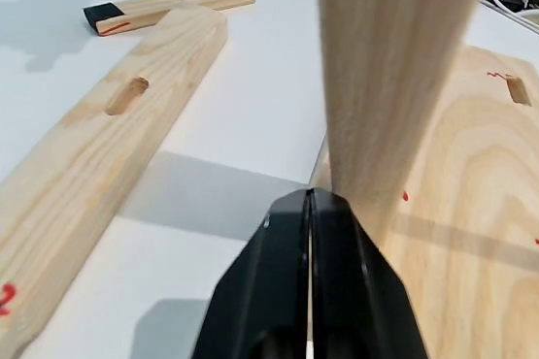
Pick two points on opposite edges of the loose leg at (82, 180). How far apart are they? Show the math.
True span: about 4.4 cm
Edge pixels: (32, 148), (121, 204)
Apparent span = sqrt((121 - 32)^2 + (204 - 148)^2) = 105 px
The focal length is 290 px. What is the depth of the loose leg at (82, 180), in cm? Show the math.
Depth = focal length * true span / apparent span = 290 * 4.4 / 105 = 12.2 cm
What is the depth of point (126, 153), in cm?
13.5
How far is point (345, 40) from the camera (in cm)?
6.4
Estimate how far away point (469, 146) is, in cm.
16.8
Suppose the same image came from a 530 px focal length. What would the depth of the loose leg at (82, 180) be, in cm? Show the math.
Depth = focal length * true span / apparent span = 530 * 4.4 / 105 = 22.2 cm
